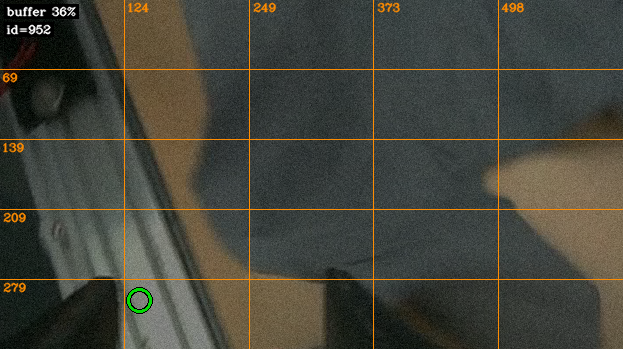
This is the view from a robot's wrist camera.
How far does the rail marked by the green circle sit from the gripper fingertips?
30.8 centimeters
